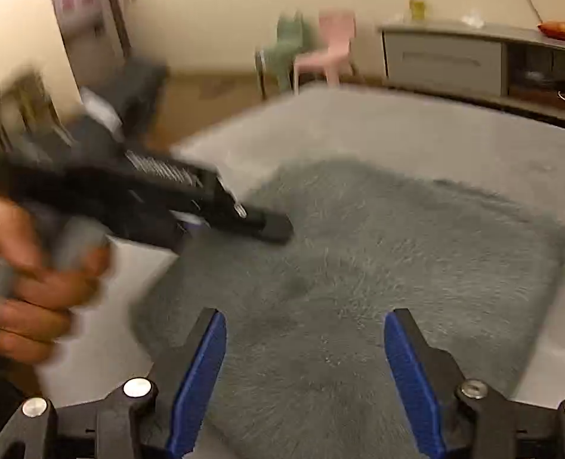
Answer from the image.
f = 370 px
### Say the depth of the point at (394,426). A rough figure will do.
18 cm

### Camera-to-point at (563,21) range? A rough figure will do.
105 cm

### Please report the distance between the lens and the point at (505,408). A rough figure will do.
7 cm

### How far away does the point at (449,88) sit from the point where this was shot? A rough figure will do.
141 cm

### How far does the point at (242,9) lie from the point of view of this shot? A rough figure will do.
237 cm

